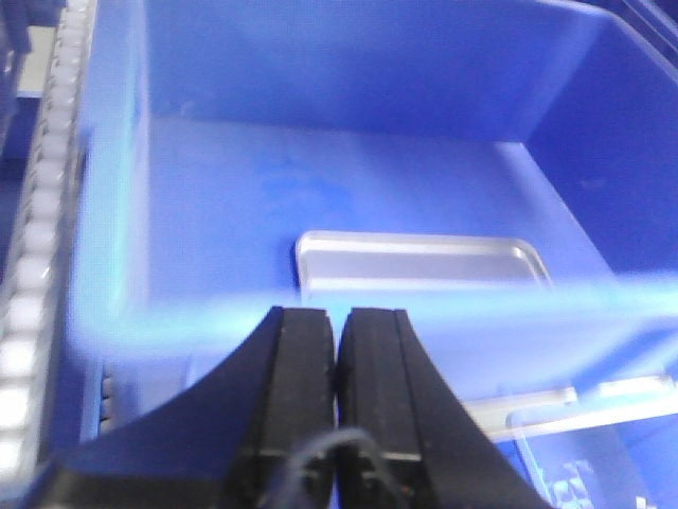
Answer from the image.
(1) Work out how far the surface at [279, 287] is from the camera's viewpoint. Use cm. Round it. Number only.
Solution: 41
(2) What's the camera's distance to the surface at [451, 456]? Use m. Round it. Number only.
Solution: 0.07
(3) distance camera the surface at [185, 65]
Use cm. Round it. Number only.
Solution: 46
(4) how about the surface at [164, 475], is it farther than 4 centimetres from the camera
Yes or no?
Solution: Yes.
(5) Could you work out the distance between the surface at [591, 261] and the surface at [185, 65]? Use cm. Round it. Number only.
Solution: 42
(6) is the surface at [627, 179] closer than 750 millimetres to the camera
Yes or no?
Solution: Yes.
